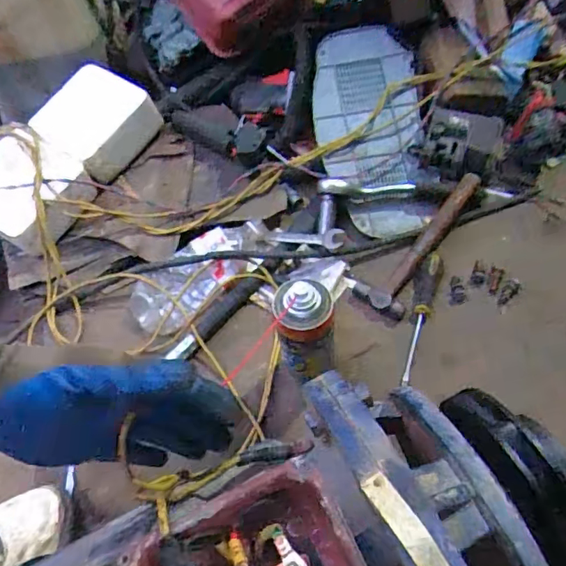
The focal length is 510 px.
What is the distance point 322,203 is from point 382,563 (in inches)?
20.30

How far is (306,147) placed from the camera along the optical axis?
816mm

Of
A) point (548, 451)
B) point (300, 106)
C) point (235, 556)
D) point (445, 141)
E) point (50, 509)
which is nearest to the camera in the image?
point (235, 556)

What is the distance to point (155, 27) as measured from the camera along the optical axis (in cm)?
84.8

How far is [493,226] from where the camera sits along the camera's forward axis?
2.382 ft

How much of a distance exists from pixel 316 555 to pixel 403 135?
24.30 inches

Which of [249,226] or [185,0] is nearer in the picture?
[249,226]

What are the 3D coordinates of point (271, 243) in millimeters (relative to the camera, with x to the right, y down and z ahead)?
(-17, -57, 735)

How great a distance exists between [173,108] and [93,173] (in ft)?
0.583

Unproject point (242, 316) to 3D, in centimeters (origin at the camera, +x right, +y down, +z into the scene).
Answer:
(-5.8, 4.7, 72.2)

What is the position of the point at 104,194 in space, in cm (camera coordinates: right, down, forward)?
(-26.6, -13.3, 76.5)

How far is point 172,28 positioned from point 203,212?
1.076 ft

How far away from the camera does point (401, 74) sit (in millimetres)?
782

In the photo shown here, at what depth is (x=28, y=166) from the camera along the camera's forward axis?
2.541 ft

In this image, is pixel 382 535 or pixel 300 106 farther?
pixel 300 106

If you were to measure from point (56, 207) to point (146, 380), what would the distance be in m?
0.518

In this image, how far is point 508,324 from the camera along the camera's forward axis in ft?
2.153

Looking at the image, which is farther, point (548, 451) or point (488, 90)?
point (488, 90)

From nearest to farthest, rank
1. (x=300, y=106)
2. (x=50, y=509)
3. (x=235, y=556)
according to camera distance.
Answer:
(x=235, y=556)
(x=50, y=509)
(x=300, y=106)

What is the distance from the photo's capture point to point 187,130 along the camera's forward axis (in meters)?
0.820

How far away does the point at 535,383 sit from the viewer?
60.3 cm

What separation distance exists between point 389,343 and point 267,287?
0.610 feet

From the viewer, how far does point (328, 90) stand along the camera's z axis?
806mm
